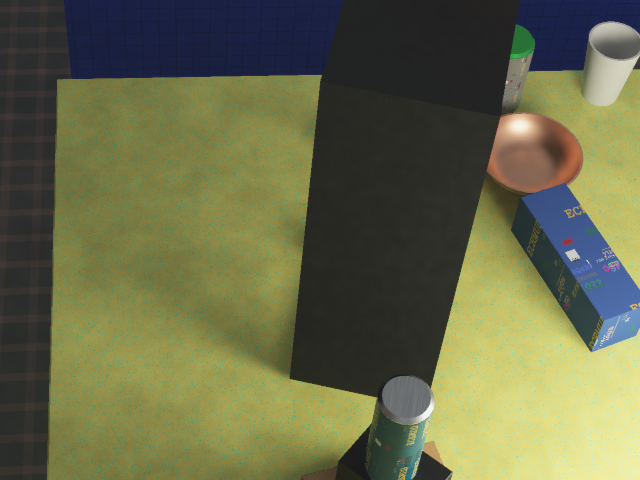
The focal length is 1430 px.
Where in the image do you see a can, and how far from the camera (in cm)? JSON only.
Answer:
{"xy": [398, 428], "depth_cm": 130.5}

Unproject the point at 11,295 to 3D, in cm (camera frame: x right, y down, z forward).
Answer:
(-54.1, 9.7, 250.8)

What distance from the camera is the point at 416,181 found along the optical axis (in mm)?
1375

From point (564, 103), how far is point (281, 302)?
531mm

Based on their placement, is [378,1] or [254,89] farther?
[254,89]

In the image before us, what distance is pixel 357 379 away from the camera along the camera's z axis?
5.495ft

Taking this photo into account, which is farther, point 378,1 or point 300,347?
point 300,347

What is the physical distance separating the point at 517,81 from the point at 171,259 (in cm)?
52.8

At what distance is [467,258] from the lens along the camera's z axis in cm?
183.2

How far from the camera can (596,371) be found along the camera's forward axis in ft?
5.71

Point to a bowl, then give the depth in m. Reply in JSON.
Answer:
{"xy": [533, 153], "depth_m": 1.942}

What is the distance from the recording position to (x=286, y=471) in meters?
1.63

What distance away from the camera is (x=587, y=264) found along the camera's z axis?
1.75 meters

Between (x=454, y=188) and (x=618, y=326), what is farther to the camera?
(x=618, y=326)

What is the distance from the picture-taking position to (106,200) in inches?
72.69

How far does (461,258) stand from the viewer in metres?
1.46

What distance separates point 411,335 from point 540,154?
467 mm

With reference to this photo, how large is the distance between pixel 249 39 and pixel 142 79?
490 mm

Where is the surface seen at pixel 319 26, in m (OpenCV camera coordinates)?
(-0.001, -0.363, 2.427)
